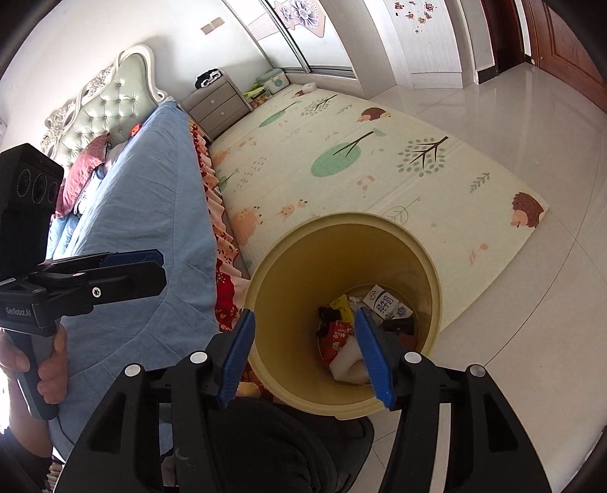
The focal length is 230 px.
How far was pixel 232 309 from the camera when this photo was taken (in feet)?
1.530

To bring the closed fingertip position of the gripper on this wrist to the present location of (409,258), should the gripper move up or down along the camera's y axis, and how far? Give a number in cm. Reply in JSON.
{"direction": "up", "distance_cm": 3.2}

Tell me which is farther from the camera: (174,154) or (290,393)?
(174,154)

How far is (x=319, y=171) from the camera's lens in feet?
2.745

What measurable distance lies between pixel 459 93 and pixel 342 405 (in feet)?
4.312

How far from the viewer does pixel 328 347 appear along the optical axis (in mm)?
484

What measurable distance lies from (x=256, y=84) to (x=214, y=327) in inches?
81.62

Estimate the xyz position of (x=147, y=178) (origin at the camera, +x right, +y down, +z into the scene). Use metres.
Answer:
(-0.387, -0.192, 0.465)

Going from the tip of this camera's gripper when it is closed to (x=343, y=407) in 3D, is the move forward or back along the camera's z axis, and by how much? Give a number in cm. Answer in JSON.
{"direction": "forward", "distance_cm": 9.8}

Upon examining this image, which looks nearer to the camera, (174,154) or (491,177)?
(491,177)

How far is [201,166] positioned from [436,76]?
123.7 centimetres

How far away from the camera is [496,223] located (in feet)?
1.507

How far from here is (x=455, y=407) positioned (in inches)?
2.18

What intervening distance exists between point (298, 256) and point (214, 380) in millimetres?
343

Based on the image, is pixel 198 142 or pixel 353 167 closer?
pixel 353 167

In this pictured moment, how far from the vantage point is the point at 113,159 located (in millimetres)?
1181

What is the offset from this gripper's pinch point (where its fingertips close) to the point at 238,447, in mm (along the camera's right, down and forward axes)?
(-57, 131, 17)

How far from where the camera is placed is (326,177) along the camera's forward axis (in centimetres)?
80.7

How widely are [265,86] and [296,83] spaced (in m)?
0.254

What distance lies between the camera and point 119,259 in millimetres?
156

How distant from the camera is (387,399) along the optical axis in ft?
0.209

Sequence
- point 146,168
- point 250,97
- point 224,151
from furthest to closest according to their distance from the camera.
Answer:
point 250,97, point 224,151, point 146,168

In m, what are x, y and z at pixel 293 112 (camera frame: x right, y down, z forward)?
(-0.056, -0.864, 1.218)

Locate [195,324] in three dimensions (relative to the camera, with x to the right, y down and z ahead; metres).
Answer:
(-0.163, 0.106, 0.318)

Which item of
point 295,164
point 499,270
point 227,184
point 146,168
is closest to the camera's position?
point 499,270

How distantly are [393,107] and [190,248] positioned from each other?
1024 millimetres

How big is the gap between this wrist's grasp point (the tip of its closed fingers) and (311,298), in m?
0.374
